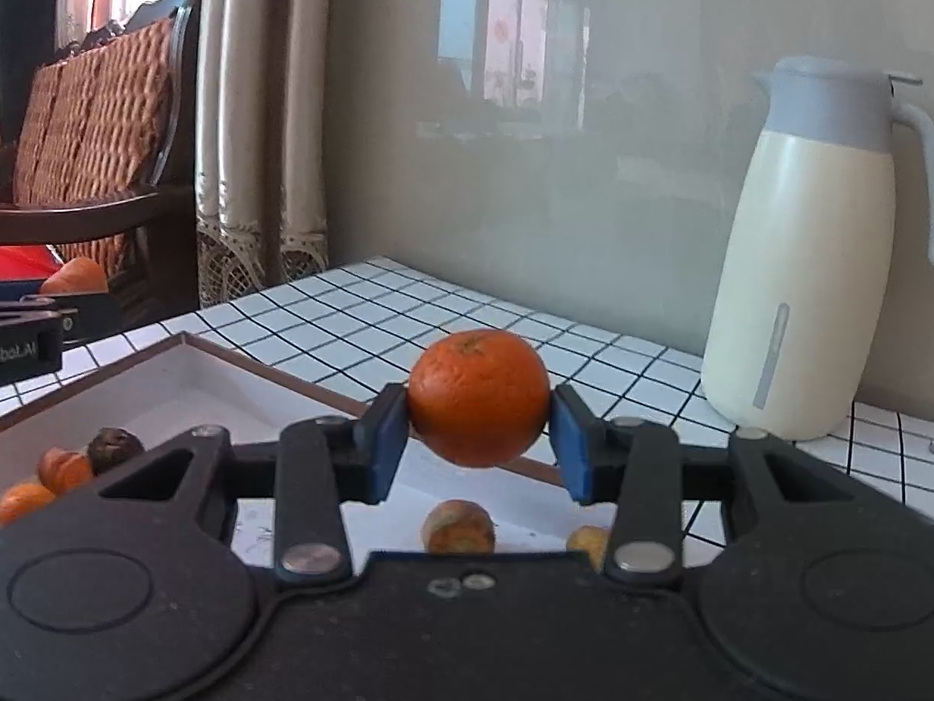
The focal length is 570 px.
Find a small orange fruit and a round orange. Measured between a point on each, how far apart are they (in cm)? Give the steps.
Small orange fruit: pixel (83, 276), depth: about 21.1 cm
Round orange: pixel (478, 389), depth: about 13.2 cm
Gap across the image: about 18.2 cm
Depth gap = 21.1 - 13.2 = 7.9 cm
Total distance = sqrt(gap across the image^2 + depth gap^2) = sqrt(18.2^2 + 7.9^2) = 19.8 cm
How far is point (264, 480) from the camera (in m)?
0.088
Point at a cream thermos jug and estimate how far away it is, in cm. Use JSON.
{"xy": [811, 238], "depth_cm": 33.8}
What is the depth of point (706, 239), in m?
0.503
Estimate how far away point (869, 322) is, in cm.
34.6
